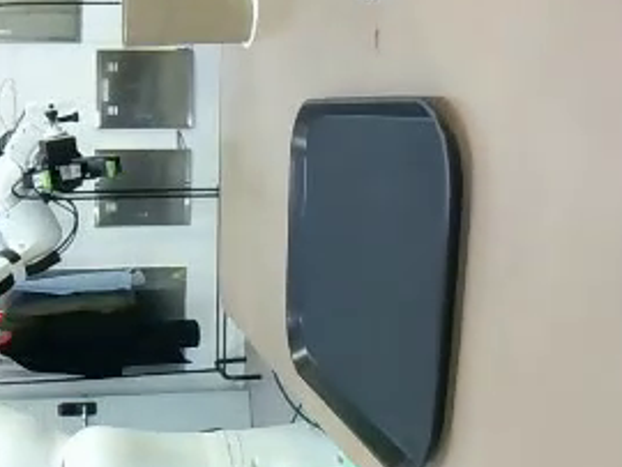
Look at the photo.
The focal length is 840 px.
Q: From the camera's point of view, how much farther is the spot at (259, 346) than the spot at (595, 224) (centimeters)?
A: About 61.8cm.
Q: Not the pixel distance, the real one: how far is the spot at (408, 279) from the spot at (26, 399) (centimeters)?
A: About 408.2cm.
Q: Can you tell how far the spot at (33, 81) is from the camera (centimeters)?
A: About 410.1cm.
Q: How far do you reckon the spot at (33, 81) is from the spot at (259, 346) (centimeters)?
A: About 350.4cm.
Q: Has the spot at (574, 194) got more than 60cm of space between it and the camera?
A: No.
Q: Depth reading at the spot at (26, 399) (centimeters)?
A: About 424.5cm.
Q: Estimate depth: the spot at (408, 279). Give it in centimeters.
A: About 58.2cm.
Q: What's the camera's distance to the spot at (413, 77) (centimeters)?
A: About 58.3cm.
